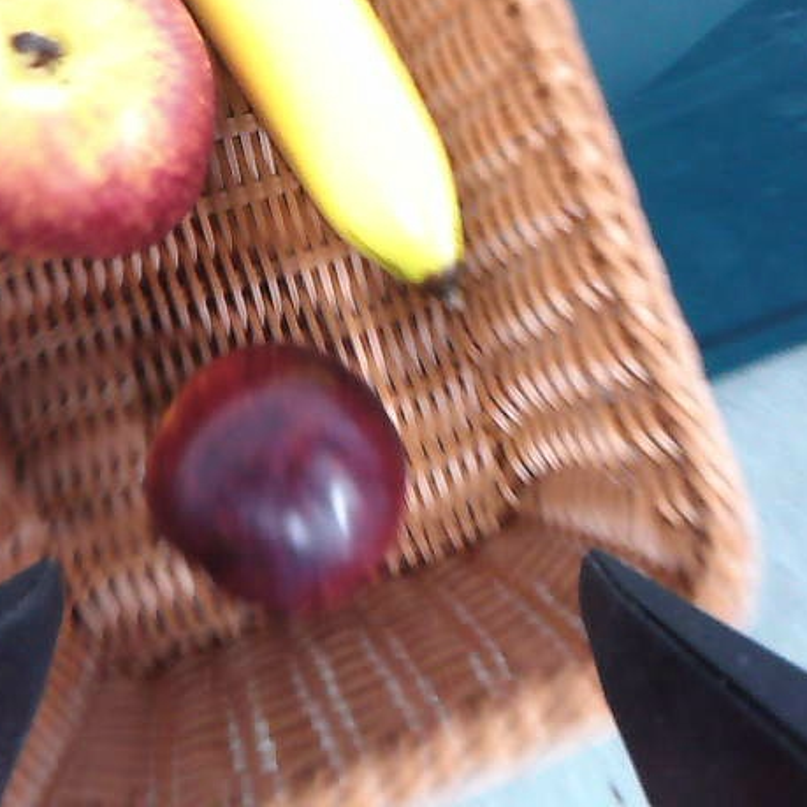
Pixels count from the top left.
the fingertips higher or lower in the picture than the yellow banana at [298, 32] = lower
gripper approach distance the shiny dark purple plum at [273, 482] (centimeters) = 4.3
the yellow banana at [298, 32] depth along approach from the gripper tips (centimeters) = 10.6
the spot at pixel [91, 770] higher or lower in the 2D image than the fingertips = lower
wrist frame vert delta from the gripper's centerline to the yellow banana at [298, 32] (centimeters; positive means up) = 8.3
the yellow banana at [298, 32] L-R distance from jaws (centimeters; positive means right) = -0.8
